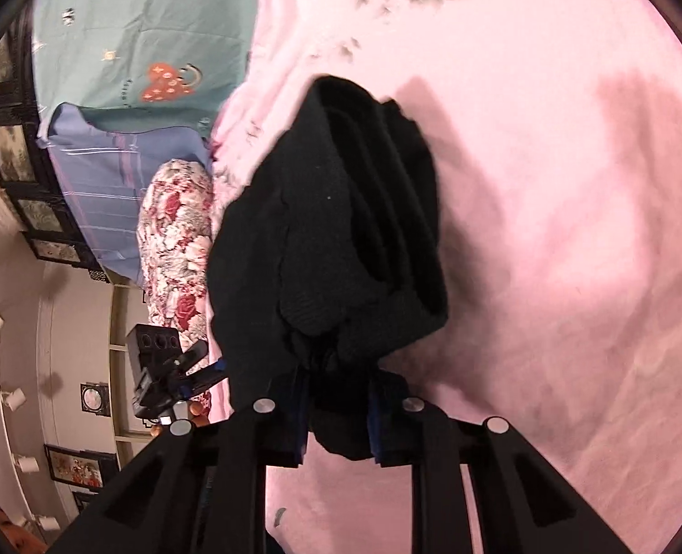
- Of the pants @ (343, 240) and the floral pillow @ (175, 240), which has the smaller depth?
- the pants
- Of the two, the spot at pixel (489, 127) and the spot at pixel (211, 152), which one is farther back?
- the spot at pixel (211, 152)
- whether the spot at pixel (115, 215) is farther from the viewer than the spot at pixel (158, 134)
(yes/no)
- yes
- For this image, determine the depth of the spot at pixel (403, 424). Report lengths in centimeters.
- 7.7 centimeters
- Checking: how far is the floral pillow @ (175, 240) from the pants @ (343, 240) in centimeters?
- 67.8 centimeters
